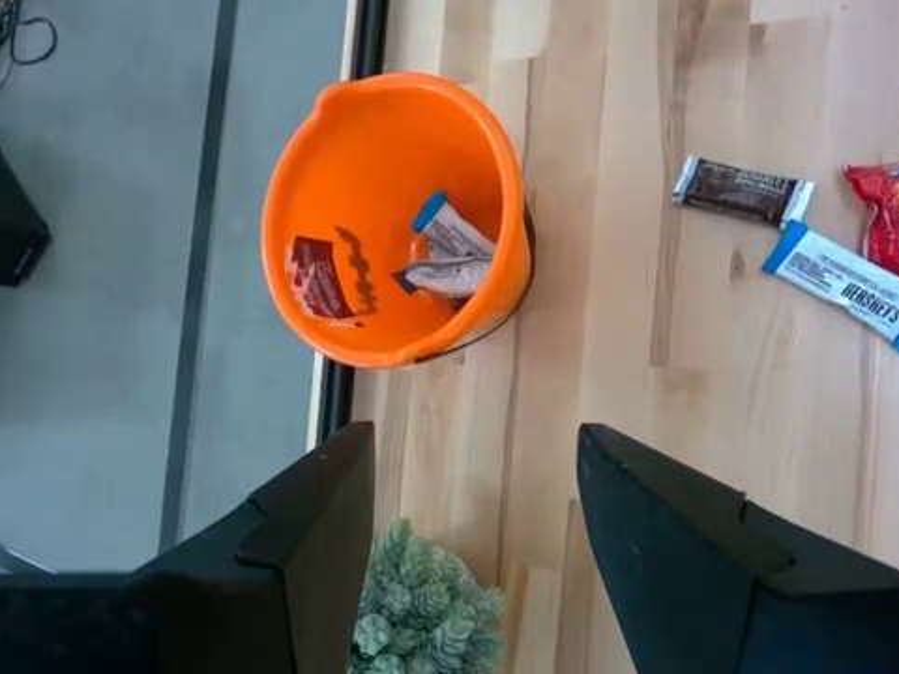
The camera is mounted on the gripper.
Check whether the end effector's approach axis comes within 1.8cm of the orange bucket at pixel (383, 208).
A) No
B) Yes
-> A
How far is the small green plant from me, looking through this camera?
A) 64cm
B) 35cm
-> B
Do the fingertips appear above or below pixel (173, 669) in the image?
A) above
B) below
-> A
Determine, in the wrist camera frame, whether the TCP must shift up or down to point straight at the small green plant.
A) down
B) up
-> A
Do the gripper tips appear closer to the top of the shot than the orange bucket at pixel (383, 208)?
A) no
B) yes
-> A
